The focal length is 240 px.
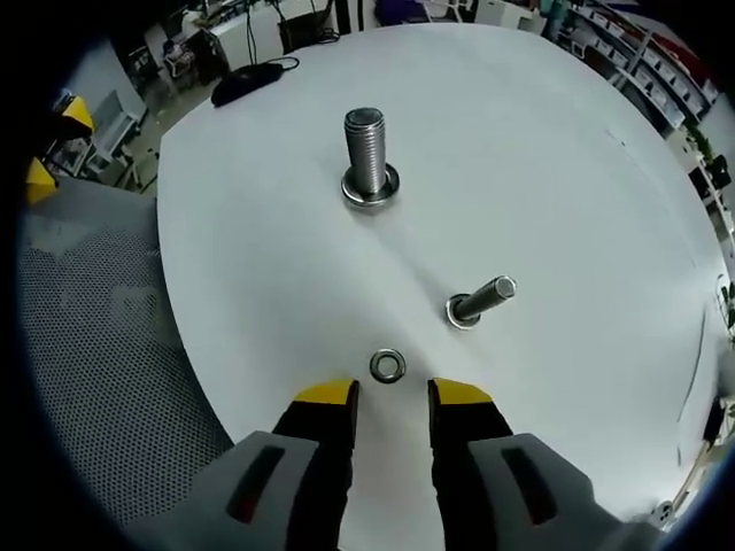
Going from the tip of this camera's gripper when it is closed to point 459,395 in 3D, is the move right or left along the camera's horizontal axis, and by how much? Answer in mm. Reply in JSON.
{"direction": "right", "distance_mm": 20}

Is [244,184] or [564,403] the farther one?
[244,184]

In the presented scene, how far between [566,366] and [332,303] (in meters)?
0.16

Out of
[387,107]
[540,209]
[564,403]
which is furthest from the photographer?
[387,107]

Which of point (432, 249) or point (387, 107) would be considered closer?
point (432, 249)

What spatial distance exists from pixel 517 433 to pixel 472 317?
85 mm

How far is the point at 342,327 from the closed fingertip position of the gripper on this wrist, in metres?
0.04

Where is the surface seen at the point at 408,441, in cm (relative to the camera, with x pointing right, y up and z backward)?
(1.4, -9.3, -11.1)

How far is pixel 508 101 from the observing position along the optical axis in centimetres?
20.0

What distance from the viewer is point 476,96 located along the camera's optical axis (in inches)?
7.84

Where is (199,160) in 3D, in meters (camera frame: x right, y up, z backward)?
(-0.201, 0.125, -0.185)

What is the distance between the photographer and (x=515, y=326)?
0.422 feet

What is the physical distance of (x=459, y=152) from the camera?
170mm

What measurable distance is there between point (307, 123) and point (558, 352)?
274 millimetres

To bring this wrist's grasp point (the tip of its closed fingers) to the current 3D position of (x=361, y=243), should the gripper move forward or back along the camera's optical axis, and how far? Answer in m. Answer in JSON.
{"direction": "forward", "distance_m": 0.019}

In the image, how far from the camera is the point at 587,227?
0.489ft

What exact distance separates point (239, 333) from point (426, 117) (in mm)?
228

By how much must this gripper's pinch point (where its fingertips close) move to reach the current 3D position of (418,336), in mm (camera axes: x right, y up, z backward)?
(8, 21, -2)

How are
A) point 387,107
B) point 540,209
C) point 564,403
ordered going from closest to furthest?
point 564,403 → point 540,209 → point 387,107

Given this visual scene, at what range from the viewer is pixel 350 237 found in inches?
5.84

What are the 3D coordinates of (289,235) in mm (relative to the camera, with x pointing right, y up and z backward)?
(-62, 25, -150)

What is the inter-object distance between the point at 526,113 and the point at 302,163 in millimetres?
247

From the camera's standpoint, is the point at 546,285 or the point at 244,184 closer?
the point at 546,285

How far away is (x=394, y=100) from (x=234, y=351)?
0.831ft

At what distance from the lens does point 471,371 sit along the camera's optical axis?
122 millimetres

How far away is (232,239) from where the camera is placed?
152 mm

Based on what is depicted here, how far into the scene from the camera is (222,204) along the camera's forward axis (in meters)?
0.16
